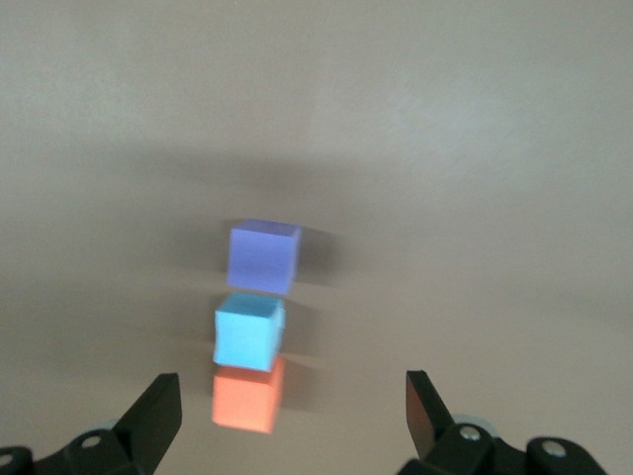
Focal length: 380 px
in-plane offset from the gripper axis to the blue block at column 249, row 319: 6 cm left and 5 cm down
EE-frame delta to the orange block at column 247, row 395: 6 cm left, 14 cm down and 23 cm forward
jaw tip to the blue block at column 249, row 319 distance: 23 cm
